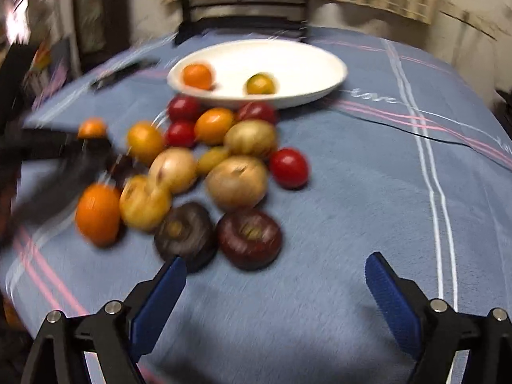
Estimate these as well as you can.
**Question:** In standard image pixel coordinates, would the check x(the dark red fruit at [288, 164]) < x(the orange at [96, 218]) pass?
**Answer:** no

**Question:** Does moving the orange at [96, 218] to the image centre require decreasing its x-coordinate?
**Answer:** no

